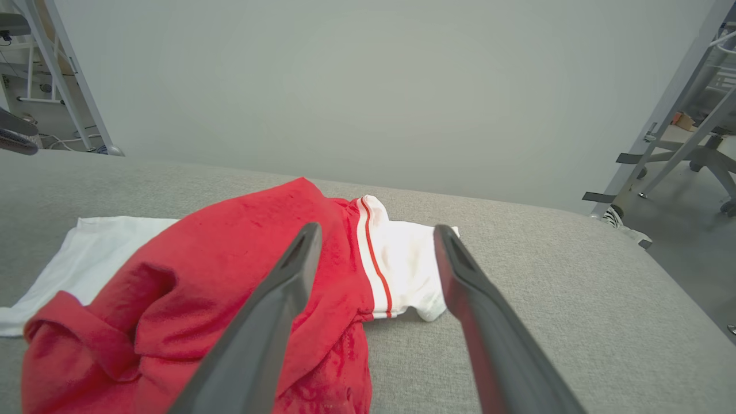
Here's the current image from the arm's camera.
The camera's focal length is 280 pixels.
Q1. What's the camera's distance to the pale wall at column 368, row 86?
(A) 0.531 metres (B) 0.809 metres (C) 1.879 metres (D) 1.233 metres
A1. (A)

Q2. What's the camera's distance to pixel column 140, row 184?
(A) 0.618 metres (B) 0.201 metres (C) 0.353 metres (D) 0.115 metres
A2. (C)

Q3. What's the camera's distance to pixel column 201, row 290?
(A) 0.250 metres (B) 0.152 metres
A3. (B)

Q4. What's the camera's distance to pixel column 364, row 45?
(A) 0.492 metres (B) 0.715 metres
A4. (A)

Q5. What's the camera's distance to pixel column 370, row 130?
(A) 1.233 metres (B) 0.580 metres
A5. (B)

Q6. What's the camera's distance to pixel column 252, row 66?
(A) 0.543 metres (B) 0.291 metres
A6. (A)

